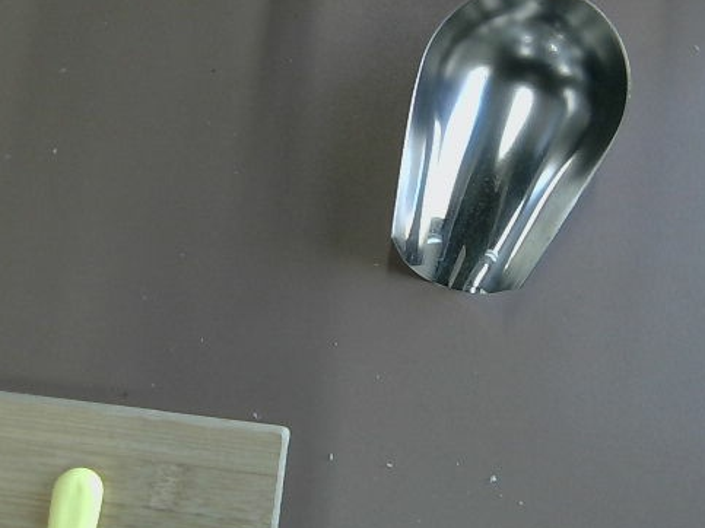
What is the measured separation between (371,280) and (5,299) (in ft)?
0.60

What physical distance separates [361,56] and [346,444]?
19.7 cm

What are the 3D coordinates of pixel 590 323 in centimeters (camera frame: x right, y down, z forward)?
(11.9, 3.0, 33.4)

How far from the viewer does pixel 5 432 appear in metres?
0.33

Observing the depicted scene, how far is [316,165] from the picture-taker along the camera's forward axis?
0.34 m

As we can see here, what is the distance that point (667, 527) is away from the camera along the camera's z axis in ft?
1.07

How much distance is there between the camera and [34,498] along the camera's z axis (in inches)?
12.85

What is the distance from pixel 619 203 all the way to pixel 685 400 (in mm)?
103

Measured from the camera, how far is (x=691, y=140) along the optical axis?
33.6 cm

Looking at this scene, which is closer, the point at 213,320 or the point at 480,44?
the point at 480,44

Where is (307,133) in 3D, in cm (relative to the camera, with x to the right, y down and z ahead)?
(-2.3, -6.7, 34.6)

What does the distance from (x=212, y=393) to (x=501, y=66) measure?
213 millimetres

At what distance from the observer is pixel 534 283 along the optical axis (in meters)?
0.34

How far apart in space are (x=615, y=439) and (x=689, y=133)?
6.30 inches

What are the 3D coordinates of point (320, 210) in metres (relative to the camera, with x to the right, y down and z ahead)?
(-0.016, -0.027, 0.344)

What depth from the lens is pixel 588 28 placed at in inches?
11.76

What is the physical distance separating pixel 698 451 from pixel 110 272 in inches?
12.08

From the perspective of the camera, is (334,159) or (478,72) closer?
(478,72)

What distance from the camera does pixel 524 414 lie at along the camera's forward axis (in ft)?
1.10

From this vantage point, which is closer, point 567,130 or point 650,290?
point 567,130

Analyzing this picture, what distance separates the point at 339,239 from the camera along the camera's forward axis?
1.124ft
